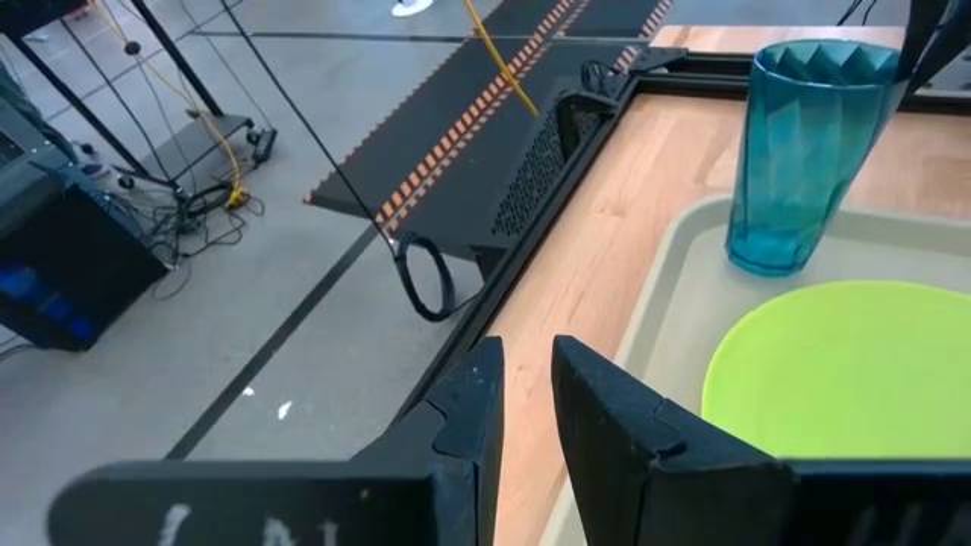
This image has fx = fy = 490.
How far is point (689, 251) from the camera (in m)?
0.447
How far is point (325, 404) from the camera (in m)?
1.477
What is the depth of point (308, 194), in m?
2.229
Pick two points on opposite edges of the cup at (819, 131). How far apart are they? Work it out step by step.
Actual span ≈ 16.7 cm
Edge pixels: (800, 268), (833, 40)
Apparent span = sqrt((833 - 800)^2 + (268 - 40)^2) = 230 px
